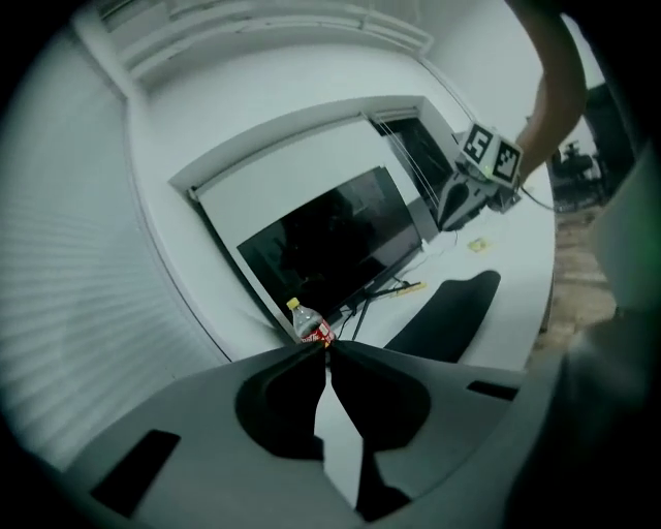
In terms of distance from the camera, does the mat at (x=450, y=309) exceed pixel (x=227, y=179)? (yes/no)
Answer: no
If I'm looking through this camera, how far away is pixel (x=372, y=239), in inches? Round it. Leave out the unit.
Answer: 22
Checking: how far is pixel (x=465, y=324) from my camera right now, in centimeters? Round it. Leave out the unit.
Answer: 28
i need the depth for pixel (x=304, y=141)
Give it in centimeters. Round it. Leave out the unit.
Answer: 81
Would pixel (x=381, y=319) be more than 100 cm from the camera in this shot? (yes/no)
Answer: no
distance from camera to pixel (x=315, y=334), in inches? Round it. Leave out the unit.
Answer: 14
